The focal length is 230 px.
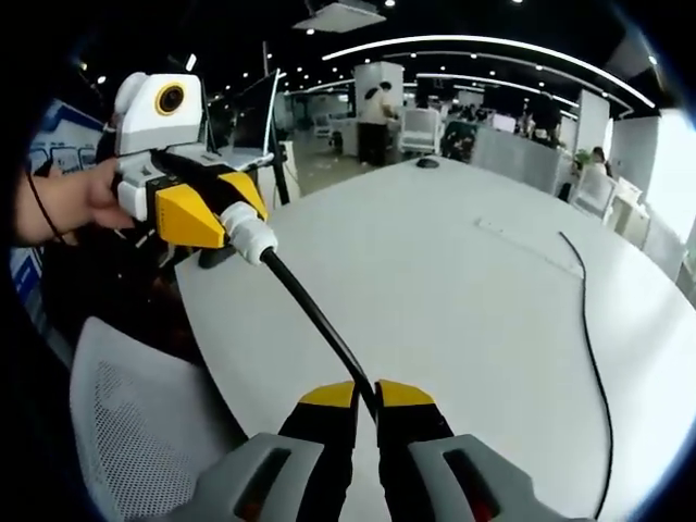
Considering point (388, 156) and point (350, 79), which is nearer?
point (388, 156)

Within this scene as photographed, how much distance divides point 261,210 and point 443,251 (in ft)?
1.195

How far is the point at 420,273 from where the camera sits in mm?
366

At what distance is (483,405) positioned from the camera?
19.5 cm

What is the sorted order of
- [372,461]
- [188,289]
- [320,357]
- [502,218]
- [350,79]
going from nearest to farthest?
[372,461]
[320,357]
[188,289]
[502,218]
[350,79]

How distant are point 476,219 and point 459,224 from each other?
69 mm

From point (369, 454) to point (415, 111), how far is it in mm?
2984

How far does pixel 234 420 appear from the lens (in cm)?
20.4

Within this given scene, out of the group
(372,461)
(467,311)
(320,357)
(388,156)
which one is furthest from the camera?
(388,156)

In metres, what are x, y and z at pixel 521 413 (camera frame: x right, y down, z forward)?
(0.185, 0.163, 0.174)

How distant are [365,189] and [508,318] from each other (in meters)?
0.527

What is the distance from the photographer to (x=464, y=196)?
626 millimetres

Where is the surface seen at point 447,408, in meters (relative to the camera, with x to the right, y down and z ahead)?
(0.094, 0.147, 0.200)

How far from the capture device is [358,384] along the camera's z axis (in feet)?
0.333

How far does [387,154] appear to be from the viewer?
10.460 ft

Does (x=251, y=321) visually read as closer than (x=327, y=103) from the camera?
Yes

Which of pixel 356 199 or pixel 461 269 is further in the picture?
pixel 356 199

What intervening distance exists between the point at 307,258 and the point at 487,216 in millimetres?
457

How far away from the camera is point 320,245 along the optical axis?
0.441m

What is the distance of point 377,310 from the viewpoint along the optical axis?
312 mm

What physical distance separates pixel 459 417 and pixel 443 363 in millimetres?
69

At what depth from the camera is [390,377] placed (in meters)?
0.235

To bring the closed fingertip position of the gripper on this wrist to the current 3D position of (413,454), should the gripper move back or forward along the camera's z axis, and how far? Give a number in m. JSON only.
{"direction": "back", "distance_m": 0.078}

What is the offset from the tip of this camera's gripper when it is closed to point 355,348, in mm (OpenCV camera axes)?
(-8, 33, 142)

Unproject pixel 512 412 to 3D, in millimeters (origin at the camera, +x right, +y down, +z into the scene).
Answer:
(173, 160, 178)

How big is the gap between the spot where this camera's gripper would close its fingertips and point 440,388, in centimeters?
14.4

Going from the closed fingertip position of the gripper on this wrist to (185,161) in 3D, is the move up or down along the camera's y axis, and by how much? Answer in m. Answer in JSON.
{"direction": "up", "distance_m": 0.143}
